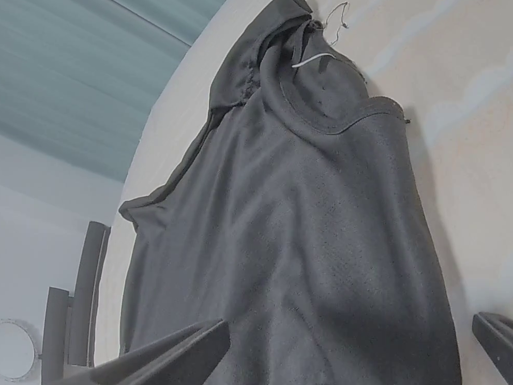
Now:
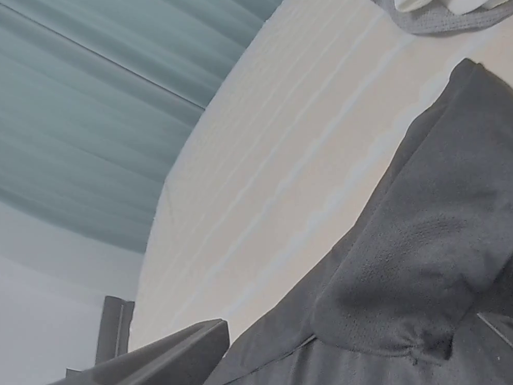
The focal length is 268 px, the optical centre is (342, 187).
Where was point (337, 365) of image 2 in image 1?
[218, 139]
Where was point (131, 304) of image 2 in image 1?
[109, 230]
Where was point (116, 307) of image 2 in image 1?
[99, 234]
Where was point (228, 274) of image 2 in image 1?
[186, 135]
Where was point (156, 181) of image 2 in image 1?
[143, 112]
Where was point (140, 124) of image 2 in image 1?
[133, 58]
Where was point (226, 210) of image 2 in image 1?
[192, 103]
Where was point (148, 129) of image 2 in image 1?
[139, 63]
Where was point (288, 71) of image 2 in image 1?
[246, 10]
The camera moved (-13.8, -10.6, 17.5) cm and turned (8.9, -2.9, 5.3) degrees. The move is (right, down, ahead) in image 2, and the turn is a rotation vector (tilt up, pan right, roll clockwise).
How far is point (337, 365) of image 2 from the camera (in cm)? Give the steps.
In image 1: (218, 139)
Lens distortion: too large to triangulate
Depth by eye ≈ 14.8 cm
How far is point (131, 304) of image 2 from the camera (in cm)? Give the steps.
In image 1: (109, 230)
Lens distortion: too large to triangulate
Depth by eye ≈ 174.5 cm
